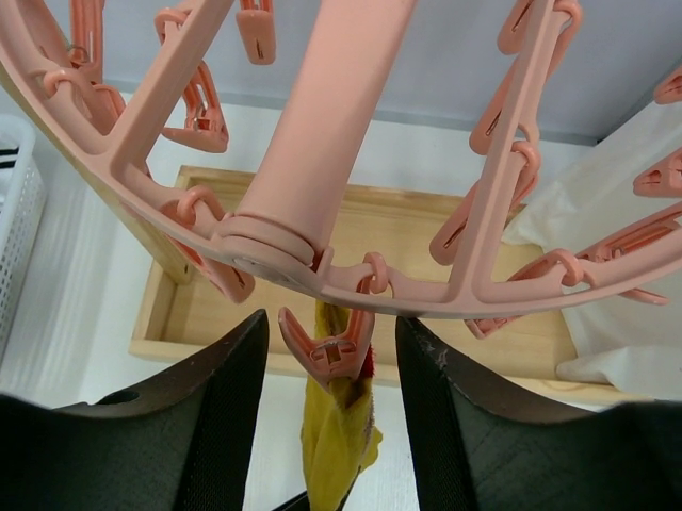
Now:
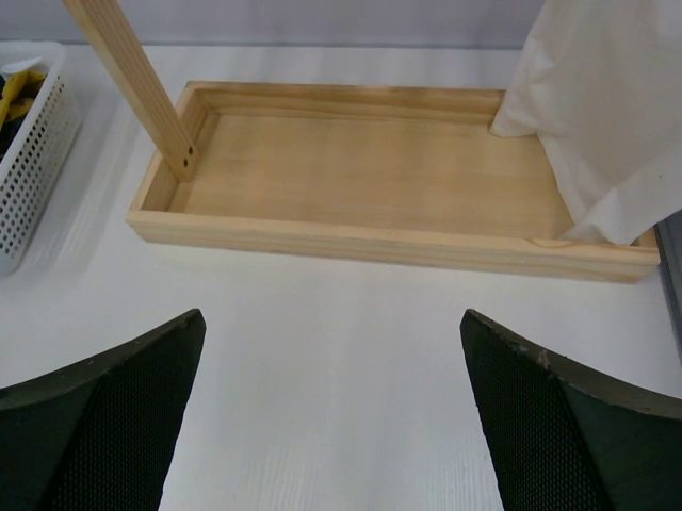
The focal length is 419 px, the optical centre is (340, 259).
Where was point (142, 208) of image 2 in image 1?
[145, 337]
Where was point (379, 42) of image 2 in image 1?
[380, 112]
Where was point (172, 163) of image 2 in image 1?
[172, 272]
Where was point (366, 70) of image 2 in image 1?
[369, 150]
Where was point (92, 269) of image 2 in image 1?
[85, 394]
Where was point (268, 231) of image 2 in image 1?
[290, 369]
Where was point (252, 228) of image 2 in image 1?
[273, 365]
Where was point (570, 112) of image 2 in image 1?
[581, 245]
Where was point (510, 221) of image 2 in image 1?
[517, 342]
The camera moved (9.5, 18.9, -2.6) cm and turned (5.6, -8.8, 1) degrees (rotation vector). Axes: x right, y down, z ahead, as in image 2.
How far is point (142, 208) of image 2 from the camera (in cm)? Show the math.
In image 1: (145, 337)
Lens distortion: small
Without the rotation = (145, 337) rotated by (-5.6, 8.8, -1) degrees = (217, 377)
Parallax in y = 377 - 208 = 169 px
Pixels from centre = 377 - 259 = 118 px
Depth = (focal length × move down - pixels from centre × move ahead) / parallax = (419 × 18.9 - 118 × (-2.6)) / 169 = (7919.1 - (-306.8)) / 169 = 8225.9 / 169 = 48.7 cm
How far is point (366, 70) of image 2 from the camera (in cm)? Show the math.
In image 1: (369, 150)
Lens distortion: small
Without the rotation = (369, 150) rotated by (-5.6, 8.8, -1) degrees = (432, 190)
Parallax in y = 190 - 70 = 120 px
Pixels from centre = 190 - 259 = -69 px
Depth = (focal length × move down - pixels from centre × move ahead) / parallax = (419 × 18.9 - (-69) × (-2.6)) / 120 = (7919.1 - 179.4) / 120 = 7739.7 / 120 = 64.5 cm
